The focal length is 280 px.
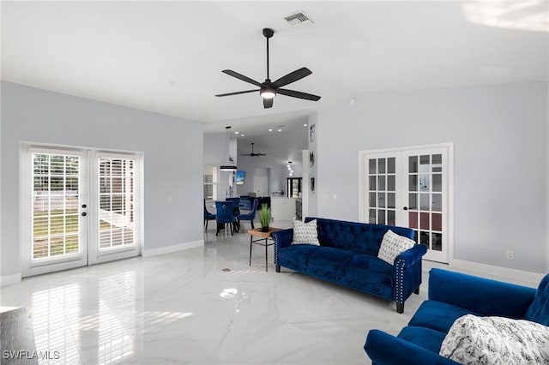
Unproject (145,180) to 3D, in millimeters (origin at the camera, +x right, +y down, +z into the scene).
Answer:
(-2427, -40, 5215)

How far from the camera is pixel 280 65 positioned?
3719 mm

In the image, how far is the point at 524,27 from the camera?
8.45 feet

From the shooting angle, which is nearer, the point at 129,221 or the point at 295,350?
the point at 295,350

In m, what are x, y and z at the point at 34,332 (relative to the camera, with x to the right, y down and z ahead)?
(-2.24, 1.40, 2.59)

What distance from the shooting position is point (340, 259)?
11.4 feet

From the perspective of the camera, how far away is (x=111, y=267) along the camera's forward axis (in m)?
4.56

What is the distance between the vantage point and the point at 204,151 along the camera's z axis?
29.2 ft

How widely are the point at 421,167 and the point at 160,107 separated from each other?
4773mm

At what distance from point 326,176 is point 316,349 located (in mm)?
3994

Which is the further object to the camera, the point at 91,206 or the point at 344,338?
the point at 91,206

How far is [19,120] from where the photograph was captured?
153 inches

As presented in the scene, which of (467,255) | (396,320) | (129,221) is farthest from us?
(129,221)

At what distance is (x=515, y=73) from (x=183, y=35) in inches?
162

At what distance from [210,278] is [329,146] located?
11.7 feet

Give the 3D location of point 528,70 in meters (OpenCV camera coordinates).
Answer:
(3.20, -1.41, 3.49)

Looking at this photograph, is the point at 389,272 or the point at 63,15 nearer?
the point at 63,15

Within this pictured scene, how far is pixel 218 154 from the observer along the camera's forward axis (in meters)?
9.29

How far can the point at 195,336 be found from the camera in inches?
98.8

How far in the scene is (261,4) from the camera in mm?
2438

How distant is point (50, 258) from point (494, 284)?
18.2 ft

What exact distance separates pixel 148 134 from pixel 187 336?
3937mm

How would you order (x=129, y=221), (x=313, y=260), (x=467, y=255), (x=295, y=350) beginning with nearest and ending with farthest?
(x=295, y=350), (x=313, y=260), (x=467, y=255), (x=129, y=221)
